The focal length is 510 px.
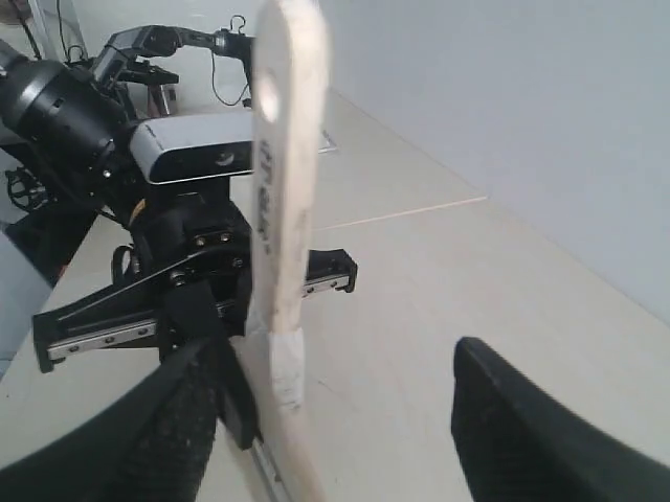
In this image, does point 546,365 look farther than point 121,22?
No

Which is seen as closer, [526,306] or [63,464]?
[63,464]

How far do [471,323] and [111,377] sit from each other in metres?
0.393

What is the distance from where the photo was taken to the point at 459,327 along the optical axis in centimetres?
56.1

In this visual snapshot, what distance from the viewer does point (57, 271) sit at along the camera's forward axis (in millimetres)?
1193

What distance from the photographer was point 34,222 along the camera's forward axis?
1157 mm

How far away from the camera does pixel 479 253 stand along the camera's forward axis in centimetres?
70.2

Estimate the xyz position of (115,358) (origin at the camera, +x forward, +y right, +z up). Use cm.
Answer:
(58.6, -24.5, -14.3)

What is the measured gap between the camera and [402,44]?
114.1 centimetres

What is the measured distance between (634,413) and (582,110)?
0.337 m

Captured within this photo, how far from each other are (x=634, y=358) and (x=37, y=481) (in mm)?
540

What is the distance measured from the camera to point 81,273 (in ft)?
2.621

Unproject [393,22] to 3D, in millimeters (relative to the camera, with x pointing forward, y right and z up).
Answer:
(1169, 135, 471)

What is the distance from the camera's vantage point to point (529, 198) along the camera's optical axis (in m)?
0.747

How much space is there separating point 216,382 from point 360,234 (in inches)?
27.08

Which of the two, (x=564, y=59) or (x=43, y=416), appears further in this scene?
(x=564, y=59)

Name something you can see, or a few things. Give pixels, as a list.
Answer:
- handle (285,178)

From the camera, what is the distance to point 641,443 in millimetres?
404
